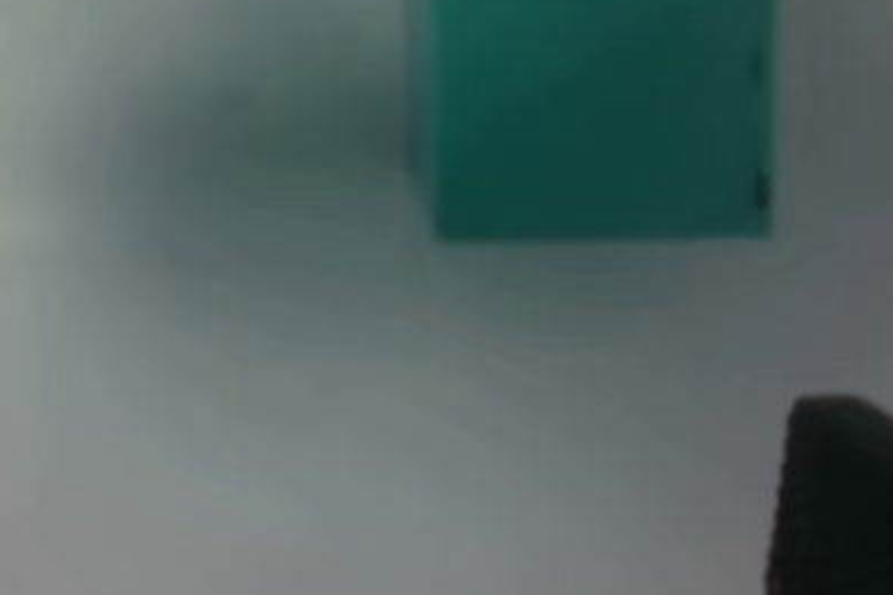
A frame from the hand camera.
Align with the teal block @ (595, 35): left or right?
right
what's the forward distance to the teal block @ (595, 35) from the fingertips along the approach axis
5.1cm
